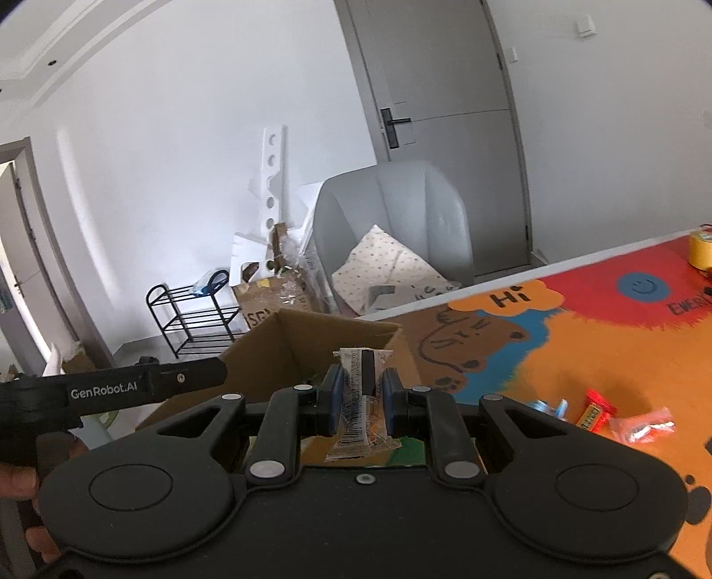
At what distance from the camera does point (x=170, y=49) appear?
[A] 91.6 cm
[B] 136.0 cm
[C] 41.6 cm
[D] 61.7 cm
[B] 136.0 cm
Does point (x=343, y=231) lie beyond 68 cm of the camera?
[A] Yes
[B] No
[A] Yes
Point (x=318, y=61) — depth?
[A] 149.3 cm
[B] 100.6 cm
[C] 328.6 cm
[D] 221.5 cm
[A] 149.3 cm
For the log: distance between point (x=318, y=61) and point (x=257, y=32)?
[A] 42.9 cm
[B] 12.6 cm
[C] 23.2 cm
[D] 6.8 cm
[A] 42.9 cm
